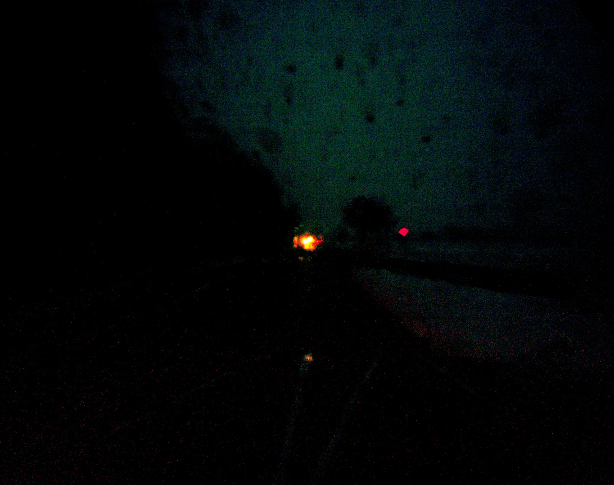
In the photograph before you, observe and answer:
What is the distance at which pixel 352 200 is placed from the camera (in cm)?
4005

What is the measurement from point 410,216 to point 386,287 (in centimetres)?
1386

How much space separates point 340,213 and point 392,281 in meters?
39.6

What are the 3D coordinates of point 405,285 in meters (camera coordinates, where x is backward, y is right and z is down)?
(-7.04, 3.16, 1.32)

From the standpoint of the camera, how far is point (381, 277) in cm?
868

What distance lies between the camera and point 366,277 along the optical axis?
355 inches

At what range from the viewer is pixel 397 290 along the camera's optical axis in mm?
6360

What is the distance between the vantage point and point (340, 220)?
147 feet

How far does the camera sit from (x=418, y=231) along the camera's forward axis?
18401 mm

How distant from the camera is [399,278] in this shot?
8.35m

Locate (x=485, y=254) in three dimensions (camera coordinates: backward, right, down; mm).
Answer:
(-15572, 12793, 726)

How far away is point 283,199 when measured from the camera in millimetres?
47553

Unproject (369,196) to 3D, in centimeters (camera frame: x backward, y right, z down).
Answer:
(-3396, 972, -755)

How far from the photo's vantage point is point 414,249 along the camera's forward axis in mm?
22488
